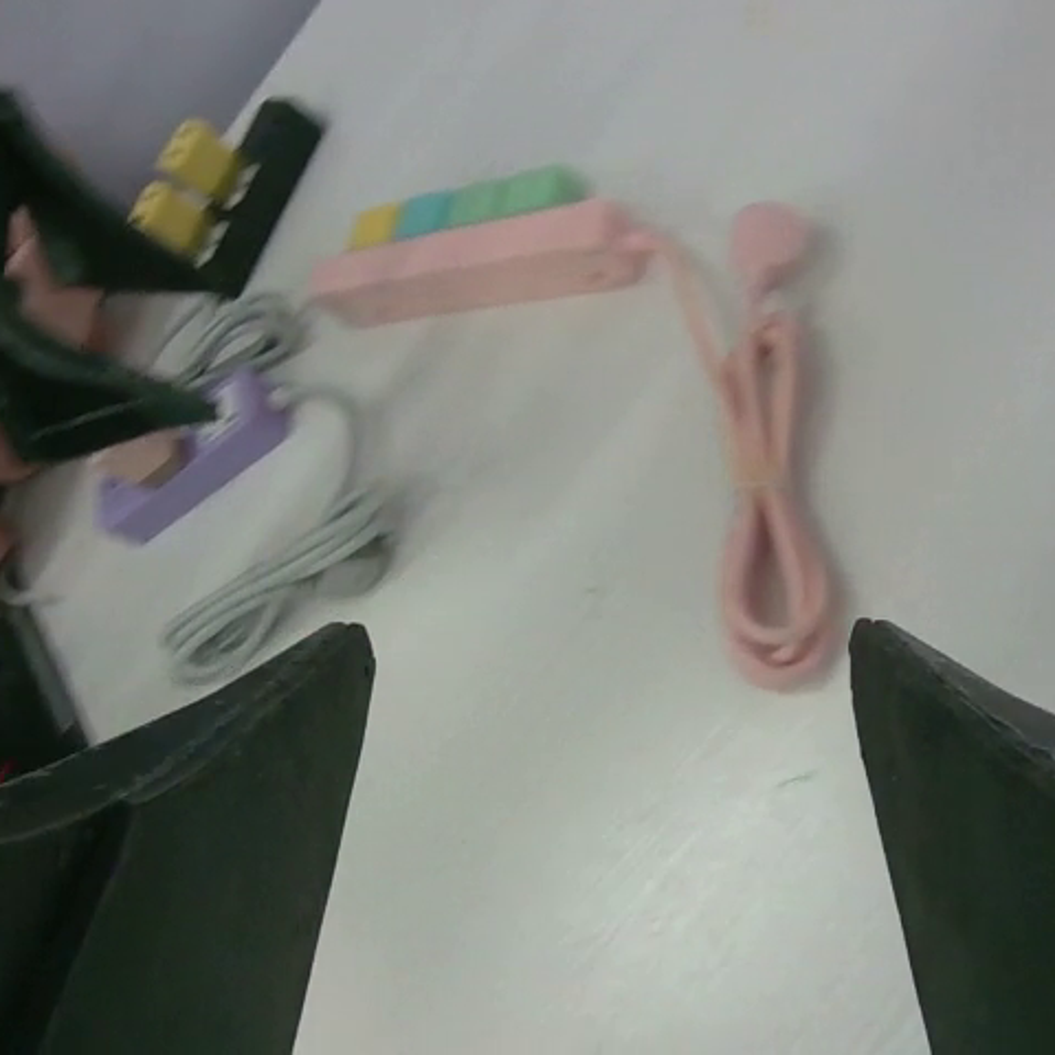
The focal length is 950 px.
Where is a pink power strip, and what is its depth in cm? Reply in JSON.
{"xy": [563, 251], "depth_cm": 49.1}
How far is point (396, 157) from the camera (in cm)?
66.9
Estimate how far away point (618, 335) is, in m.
0.51
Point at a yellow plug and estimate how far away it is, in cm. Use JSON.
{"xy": [203, 165], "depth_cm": 68.2}
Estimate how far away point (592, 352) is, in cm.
51.4
